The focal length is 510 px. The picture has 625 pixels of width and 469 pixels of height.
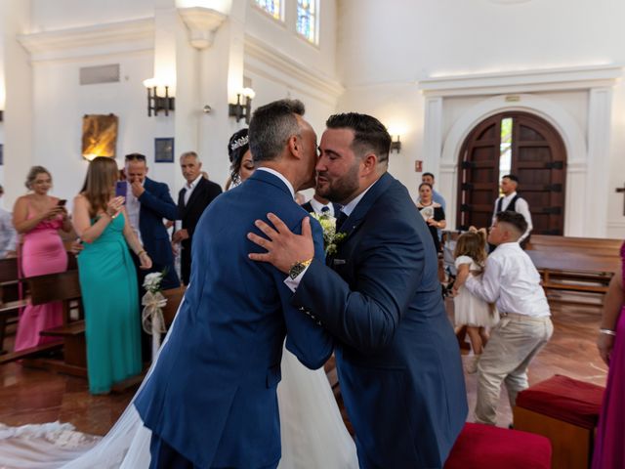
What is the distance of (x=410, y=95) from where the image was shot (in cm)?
1216

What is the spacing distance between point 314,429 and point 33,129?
8.40 m

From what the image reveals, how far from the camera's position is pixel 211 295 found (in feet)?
4.74

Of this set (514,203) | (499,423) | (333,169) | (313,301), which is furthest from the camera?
(514,203)

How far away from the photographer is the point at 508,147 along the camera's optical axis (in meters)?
11.7

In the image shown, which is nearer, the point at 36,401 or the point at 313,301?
the point at 313,301

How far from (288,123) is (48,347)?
4.26 metres

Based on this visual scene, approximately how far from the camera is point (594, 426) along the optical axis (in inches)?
101

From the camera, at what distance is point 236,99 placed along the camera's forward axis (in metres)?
7.93

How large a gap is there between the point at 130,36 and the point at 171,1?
1014mm

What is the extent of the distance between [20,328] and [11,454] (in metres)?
2.28

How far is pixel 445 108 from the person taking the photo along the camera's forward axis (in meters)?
12.0

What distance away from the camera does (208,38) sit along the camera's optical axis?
7.70m

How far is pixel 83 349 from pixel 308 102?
806 centimetres

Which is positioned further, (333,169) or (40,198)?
(40,198)

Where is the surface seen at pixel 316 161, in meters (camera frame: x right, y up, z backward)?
(0.01, 0.24, -1.66)

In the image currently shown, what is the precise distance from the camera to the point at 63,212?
208 inches

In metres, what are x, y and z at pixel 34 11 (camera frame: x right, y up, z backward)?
(-4.68, 3.76, -8.65)

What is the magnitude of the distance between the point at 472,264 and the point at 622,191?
8.14 meters

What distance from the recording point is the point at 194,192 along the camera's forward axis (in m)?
5.26

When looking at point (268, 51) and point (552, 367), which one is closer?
point (552, 367)

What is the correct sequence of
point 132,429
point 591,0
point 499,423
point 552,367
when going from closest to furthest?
point 132,429 → point 499,423 → point 552,367 → point 591,0

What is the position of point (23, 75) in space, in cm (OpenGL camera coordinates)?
(-490, 269, -872)
